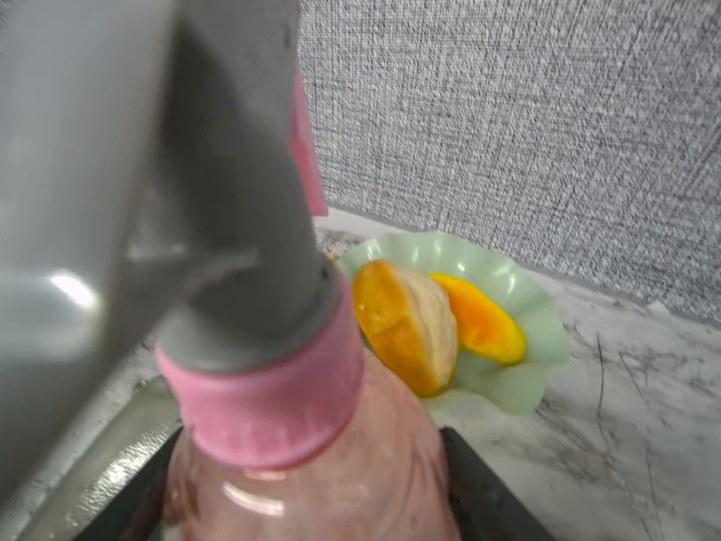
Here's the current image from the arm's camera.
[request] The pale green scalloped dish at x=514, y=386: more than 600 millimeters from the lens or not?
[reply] no
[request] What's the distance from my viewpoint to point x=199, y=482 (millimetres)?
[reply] 63 millimeters
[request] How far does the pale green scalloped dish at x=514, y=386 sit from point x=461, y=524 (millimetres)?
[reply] 241 millimeters
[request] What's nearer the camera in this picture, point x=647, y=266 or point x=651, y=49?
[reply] point x=651, y=49
